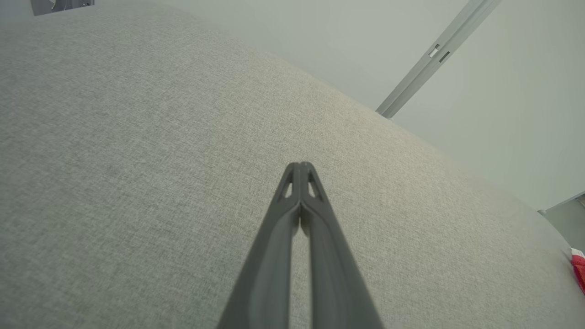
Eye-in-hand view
Question: Is the camera more than 100 mm away from pixel (104, 68)?
a. No
b. Yes
Answer: b

Question: Which is closer to where the photo was taken from, pixel (146, 206) or pixel (507, 305)?
a. pixel (507, 305)
b. pixel (146, 206)
Answer: b

Question: Compute the depth of pixel (140, 55) in camera coordinates.
a. 749 mm
b. 405 mm
c. 1384 mm
d. 219 mm
Answer: d

Question: Find the distance between pixel (479, 287) and the camera.
a. 103 mm
b. 213 mm
c. 439 mm
d. 50 mm
Answer: b

